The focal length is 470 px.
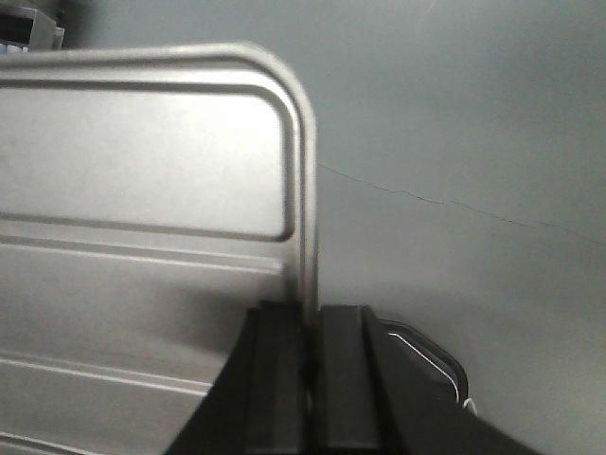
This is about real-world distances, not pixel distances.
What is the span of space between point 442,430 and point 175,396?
0.100 metres

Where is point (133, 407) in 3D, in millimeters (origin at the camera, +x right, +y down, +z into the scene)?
(-53, 62, 150)

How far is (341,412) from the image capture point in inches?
3.19

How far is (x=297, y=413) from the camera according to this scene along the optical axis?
0.257 feet

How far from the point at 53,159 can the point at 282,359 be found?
8.0cm

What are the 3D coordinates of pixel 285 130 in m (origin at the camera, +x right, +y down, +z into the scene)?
(-0.004, -0.020, 0.114)

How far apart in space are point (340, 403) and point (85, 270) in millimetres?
87

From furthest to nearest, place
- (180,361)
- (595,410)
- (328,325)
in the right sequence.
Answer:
1. (595,410)
2. (180,361)
3. (328,325)

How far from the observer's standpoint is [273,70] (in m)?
0.108

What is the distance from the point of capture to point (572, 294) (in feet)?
2.951

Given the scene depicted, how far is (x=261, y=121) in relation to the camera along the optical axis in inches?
4.50

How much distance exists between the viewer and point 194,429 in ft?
0.235

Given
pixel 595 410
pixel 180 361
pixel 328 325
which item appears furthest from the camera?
pixel 595 410

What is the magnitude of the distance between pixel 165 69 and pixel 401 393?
0.088m

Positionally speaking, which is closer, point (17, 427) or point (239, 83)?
point (239, 83)

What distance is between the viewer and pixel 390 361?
0.287ft

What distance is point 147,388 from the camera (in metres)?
0.146

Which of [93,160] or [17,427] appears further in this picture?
[17,427]

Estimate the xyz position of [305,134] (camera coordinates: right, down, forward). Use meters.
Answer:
(0.001, -0.019, 0.112)

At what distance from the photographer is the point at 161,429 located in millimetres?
151

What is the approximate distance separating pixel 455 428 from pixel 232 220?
0.071 meters

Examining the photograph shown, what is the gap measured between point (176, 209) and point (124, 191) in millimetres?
14
